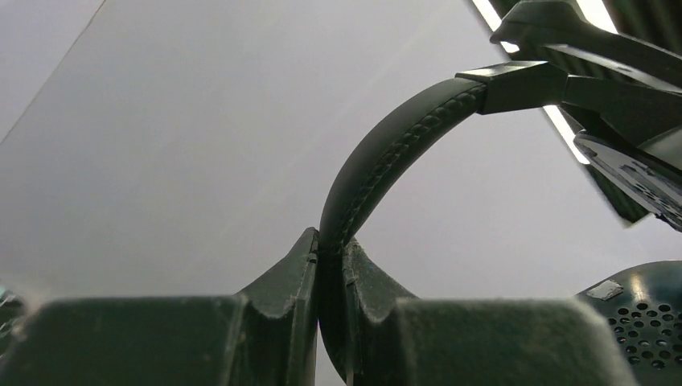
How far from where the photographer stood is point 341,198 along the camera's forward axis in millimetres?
110

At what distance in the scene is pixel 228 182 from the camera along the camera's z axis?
66.8 centimetres

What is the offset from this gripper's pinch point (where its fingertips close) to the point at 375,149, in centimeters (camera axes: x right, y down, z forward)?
(1.5, -3.2, -4.2)

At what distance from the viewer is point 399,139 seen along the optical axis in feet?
0.34

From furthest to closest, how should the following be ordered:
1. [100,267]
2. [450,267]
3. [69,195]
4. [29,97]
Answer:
[450,267] → [100,267] → [69,195] → [29,97]

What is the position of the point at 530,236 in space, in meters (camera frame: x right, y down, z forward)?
(0.456, 0.094, 0.805)

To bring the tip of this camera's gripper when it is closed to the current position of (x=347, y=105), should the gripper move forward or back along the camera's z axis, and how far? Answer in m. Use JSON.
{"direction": "forward", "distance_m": 0.499}

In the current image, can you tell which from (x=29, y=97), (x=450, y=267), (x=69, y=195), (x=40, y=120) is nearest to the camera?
(x=29, y=97)

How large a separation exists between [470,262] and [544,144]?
0.30 m

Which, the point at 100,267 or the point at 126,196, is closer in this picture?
the point at 126,196

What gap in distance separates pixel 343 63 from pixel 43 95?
0.50 m

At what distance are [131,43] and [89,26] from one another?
62mm

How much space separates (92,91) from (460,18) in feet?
2.14

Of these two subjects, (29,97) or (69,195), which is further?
(69,195)

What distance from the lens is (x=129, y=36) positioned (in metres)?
0.56

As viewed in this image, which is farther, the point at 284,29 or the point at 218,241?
the point at 218,241

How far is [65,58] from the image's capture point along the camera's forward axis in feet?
1.81

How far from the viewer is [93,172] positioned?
62.4 cm

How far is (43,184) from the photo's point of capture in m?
0.62

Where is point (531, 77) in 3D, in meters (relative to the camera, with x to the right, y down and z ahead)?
(0.058, -0.035, 0.101)

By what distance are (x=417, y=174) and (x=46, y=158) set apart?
26.97 inches

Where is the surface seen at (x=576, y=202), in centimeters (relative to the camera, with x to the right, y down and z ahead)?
(55.3, 1.3, 78.8)

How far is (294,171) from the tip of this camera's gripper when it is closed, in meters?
0.54

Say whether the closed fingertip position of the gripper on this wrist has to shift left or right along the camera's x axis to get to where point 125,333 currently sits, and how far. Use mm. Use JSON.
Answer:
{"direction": "left", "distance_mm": 17}

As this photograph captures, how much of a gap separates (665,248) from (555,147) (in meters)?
0.47

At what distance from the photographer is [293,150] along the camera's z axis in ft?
2.18

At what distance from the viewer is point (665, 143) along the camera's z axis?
0.338ft
